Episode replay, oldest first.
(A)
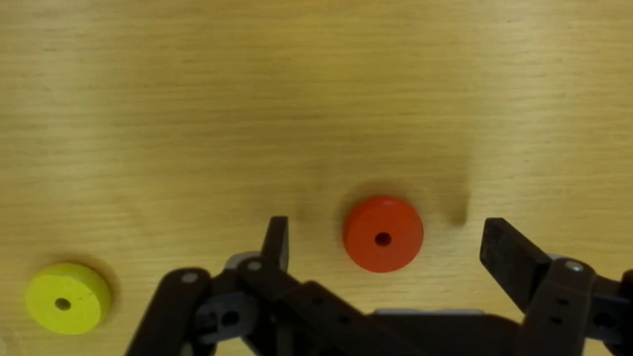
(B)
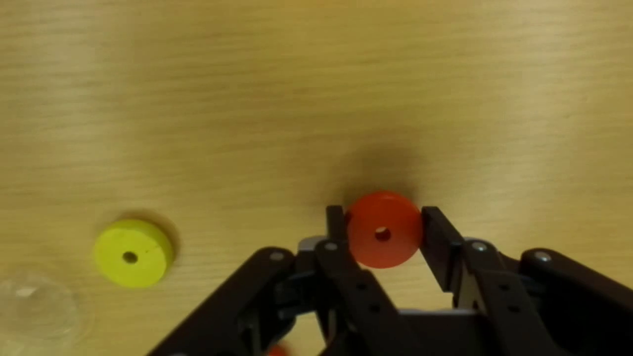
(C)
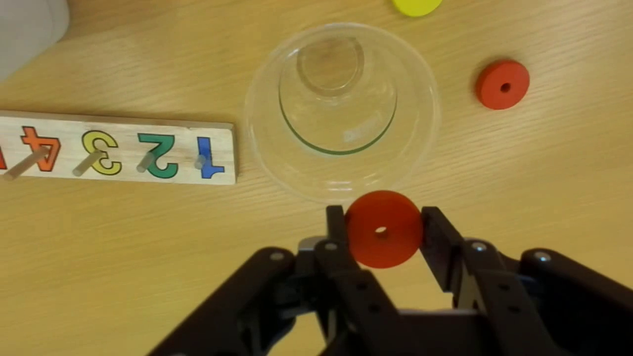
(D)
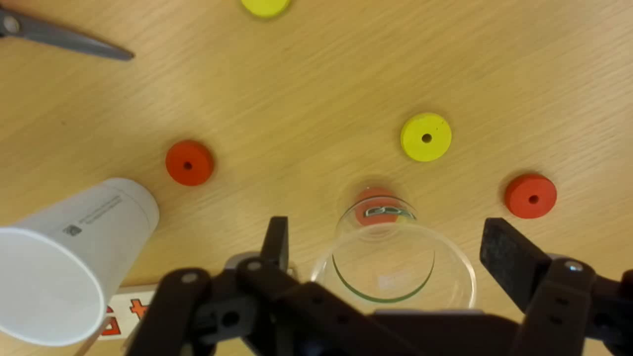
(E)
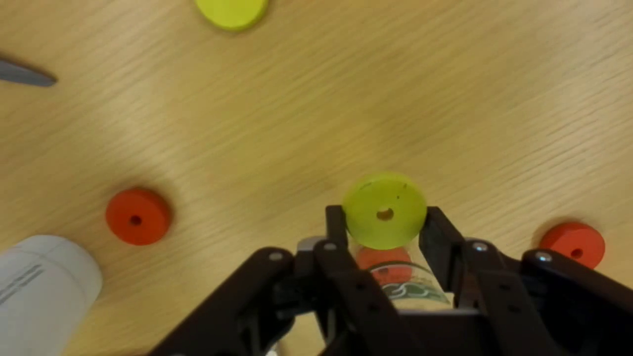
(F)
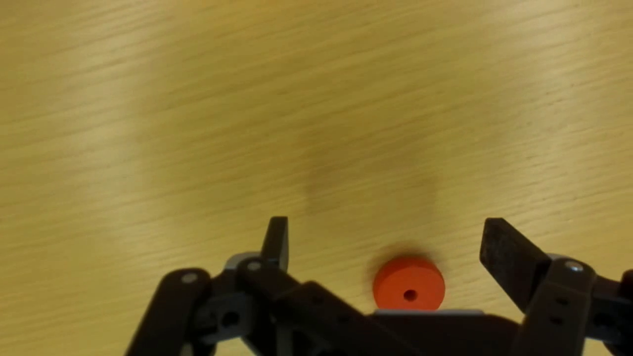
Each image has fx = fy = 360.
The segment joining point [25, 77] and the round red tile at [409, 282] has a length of 20.2 cm.
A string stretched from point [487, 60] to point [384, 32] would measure 4.8 cm.
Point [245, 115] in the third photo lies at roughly 29.1 cm from the camera.
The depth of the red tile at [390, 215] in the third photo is 16.1 cm.
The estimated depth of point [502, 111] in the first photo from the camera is 15.7 cm.
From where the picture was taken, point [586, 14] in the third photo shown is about 25.3 cm away.
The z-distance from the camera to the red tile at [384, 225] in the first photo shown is 16.5 cm.
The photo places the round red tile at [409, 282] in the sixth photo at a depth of 18.7 cm.
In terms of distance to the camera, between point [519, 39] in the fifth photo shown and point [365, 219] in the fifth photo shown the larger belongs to point [519, 39] in the fifth photo shown.
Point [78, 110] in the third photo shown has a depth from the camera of 28.5 cm.
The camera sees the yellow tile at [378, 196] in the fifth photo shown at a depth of 15.6 cm.
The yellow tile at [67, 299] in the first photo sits 17.5 cm from the camera.
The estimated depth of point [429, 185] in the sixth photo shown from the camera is 17.9 cm.
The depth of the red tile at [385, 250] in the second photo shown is 16.9 cm.
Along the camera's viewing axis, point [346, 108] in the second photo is 16.4 cm out.
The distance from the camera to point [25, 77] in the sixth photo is 15.9 cm.
